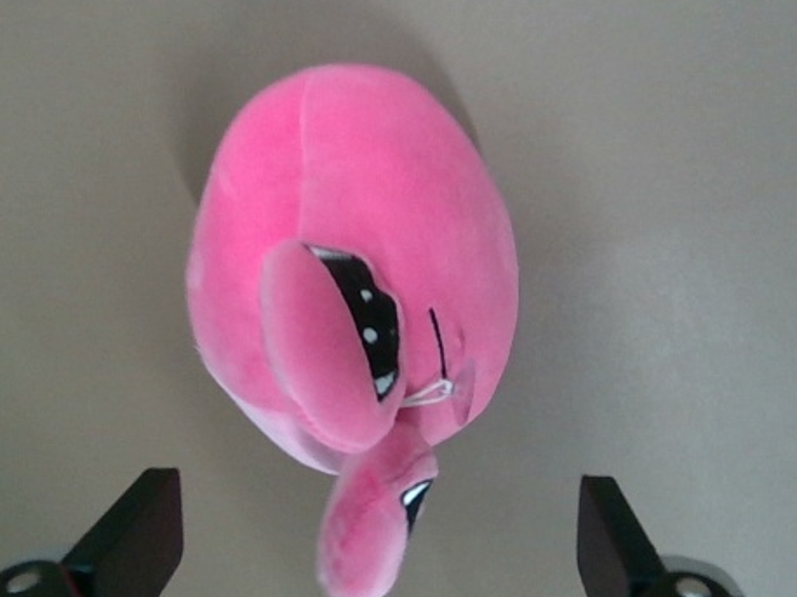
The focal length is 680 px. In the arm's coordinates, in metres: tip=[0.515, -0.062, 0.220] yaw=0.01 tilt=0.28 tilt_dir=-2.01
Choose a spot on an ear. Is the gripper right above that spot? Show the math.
Ear: pixel (385, 481)
Spot straight below the gripper: (409, 404)
Gap right in the picture ≈ -0.007 m
Gap up in the picture ≈ -0.020 m
Picture right, in the arm's axes = (cos(yaw), sin(yaw)) = (cos(0.01), sin(0.01)) = (1.000, 0.010)
Picture up, in the arm's axes = (-sin(yaw), cos(yaw)) = (-0.010, 1.000)
Move = gap right × picture right + gap up × picture up = -0.007 × (1.000, 0.010) + (-0.020) × (-0.010, 1.000) = (-0.007, -0.020) m
Target = tip + move = (0.515, -0.062) + (-0.007, -0.020) = (0.508, -0.082) m
Length of the move = √((-0.007)² + (-0.020)²) = 0.021 m
Lined up (within 0.02 m)? 0.021 ≥ 0.02, so no
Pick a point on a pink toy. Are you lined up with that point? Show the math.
Pink toy: pixel (354, 270)
Spot straight below the gripper: (409, 404)
Gap right in the picture ≈ -0.014 m
Gap up in the picture ≈ 0.048 m
Picture right, in the arm's axes = (cos(yaw), sin(yaw)) = (cos(0.01), sin(0.01)) = (1.000, 0.010)
Picture up, in the arm's axes = (-sin(yaw), cos(yaw)) = (-0.010, 1.000)
Move = gap right × picture right + gap up × picture up = -0.014 × (1.000, 0.010) + 0.048 × (-0.010, 1.000) = (-0.014, 0.048) m
Target = tip + move = (0.515, -0.062) + (-0.014, 0.048) = (0.501, -0.014) m
Length of the move = √((-0.014)² + 0.048²) = 0.050 m
Lined up (within 0.02 m)? 0.050 ≥ 0.02, so no
